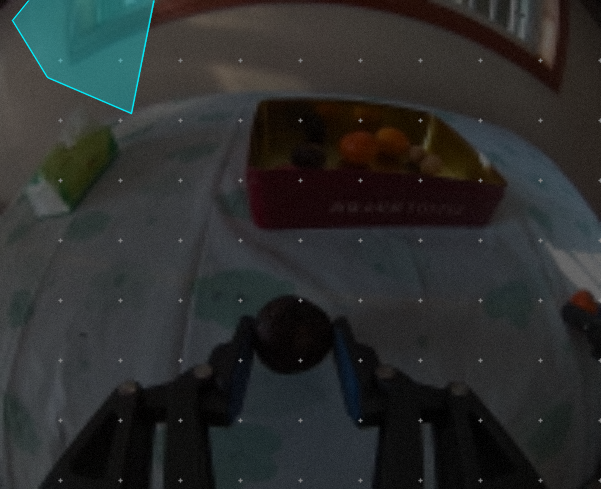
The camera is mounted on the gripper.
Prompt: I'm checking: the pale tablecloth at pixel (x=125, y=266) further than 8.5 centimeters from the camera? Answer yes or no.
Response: Yes.

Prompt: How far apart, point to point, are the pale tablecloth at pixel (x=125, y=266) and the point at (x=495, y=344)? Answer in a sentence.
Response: distance from the pale tablecloth at pixel (x=125, y=266) to the point at (x=495, y=344) is roughly 28.2 centimeters

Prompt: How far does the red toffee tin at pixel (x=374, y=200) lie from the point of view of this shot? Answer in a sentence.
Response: The image puts the red toffee tin at pixel (x=374, y=200) at a depth of 17.8 centimeters.

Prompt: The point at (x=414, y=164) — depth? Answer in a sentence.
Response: Measured from the camera, the point at (x=414, y=164) is 26.7 centimeters away.

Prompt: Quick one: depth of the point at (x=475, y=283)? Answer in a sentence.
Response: From the lens, the point at (x=475, y=283) is about 16.4 centimeters away.

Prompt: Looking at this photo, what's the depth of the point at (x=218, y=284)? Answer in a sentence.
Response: Looking through the camera, the point at (x=218, y=284) is about 16.0 centimeters away.

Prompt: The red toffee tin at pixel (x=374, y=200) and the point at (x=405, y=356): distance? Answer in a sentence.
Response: The distance separating the red toffee tin at pixel (x=374, y=200) and the point at (x=405, y=356) is roughly 10.9 centimeters.

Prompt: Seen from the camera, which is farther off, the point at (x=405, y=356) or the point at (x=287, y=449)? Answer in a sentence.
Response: When the point at (x=405, y=356) and the point at (x=287, y=449) are compared by camera distance, the farther is the point at (x=405, y=356).

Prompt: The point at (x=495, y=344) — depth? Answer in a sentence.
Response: The depth of the point at (x=495, y=344) is 13.0 centimeters.

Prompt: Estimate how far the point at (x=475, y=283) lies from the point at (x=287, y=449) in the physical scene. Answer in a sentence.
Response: Between the point at (x=287, y=449) and the point at (x=475, y=283), the distance is 17.5 centimeters.

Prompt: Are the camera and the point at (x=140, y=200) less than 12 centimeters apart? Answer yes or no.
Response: No.

